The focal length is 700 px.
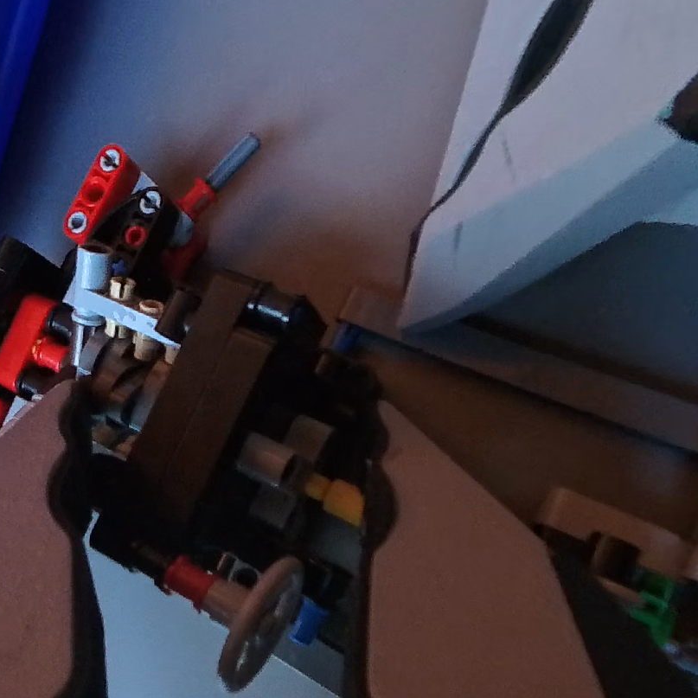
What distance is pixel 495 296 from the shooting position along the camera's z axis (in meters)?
0.138

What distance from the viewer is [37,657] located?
67mm

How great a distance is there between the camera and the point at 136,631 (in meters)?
0.154

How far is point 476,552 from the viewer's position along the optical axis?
9.3cm

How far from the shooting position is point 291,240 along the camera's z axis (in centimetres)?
17.6

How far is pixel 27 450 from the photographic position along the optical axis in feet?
0.335

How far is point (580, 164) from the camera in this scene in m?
0.110
